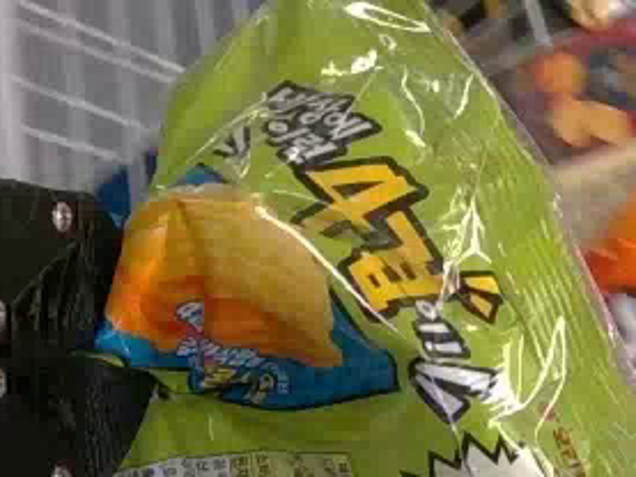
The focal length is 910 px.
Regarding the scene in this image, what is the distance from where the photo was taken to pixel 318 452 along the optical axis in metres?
0.17

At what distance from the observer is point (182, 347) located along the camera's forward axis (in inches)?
6.54

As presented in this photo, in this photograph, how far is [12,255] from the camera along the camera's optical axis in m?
0.14

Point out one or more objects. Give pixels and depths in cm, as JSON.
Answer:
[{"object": "green bag", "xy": [513, 404], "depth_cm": 15.3}]

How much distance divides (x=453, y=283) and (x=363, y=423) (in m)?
0.03

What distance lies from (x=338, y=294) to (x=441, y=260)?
0.02m

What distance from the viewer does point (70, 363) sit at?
15.3cm

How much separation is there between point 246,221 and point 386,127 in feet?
0.11

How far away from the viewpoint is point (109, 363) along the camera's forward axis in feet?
0.53

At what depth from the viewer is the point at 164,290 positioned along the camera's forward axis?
0.16 m

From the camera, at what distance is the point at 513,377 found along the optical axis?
0.15 meters

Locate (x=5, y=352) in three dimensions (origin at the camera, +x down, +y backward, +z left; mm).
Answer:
(17, -142, 46)

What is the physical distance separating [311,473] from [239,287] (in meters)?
0.04

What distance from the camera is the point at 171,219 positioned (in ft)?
0.53

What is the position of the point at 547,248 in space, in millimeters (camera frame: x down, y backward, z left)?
(2, -169, -43)
